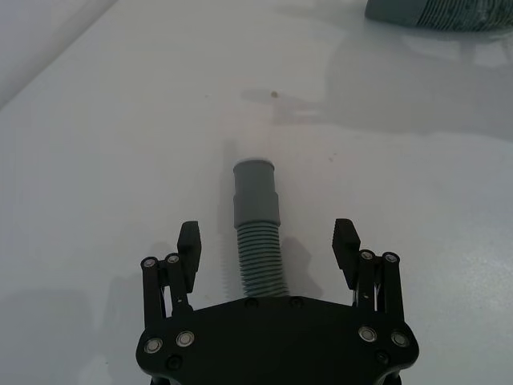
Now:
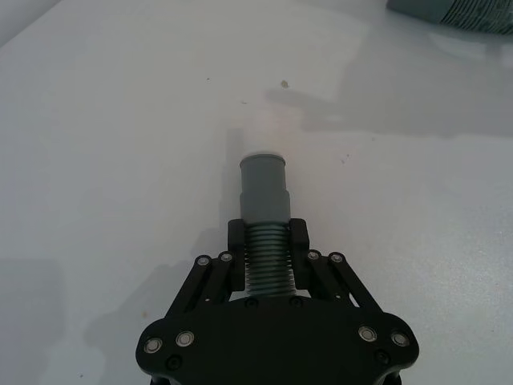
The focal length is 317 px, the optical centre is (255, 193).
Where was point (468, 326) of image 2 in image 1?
[457, 305]
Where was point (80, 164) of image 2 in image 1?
[93, 181]
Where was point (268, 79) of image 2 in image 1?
[256, 92]
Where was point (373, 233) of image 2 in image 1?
[360, 225]
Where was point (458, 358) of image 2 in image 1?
[448, 335]
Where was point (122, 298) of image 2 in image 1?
[135, 296]
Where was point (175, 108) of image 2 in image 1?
[174, 125]
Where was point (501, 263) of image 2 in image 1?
[487, 245]
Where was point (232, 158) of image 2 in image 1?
[226, 166]
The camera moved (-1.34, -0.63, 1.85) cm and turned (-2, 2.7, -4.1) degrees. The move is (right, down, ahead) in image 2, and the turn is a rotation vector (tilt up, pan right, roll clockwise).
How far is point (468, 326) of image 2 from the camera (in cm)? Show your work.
In image 1: (457, 305)
Lens distortion: small
With the camera's turn undone = (457, 305) rotated by (2, -2.7, 4.1) degrees = (427, 303)
Shift in x = 427 - 468 = -41 px
Pixels from centre = 427 - 255 = 172 px
Depth = (focal length * move right - pixels from centre * move ahead) / shift = (317 * (-1.34) - 172 * 1.85) / (-41) = (-424.78 - 318.2) / (-41) = -742.98 / (-41) = 18.1 cm
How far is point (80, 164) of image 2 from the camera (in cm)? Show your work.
In image 1: (93, 181)
Lens distortion: small
With the camera's turn undone = (93, 181) rotated by (2, -2.7, 4.1) degrees = (75, 157)
Shift in y = 157 - 164 = -7 px, too small to triangulate
Depth ≈ 17.6 cm
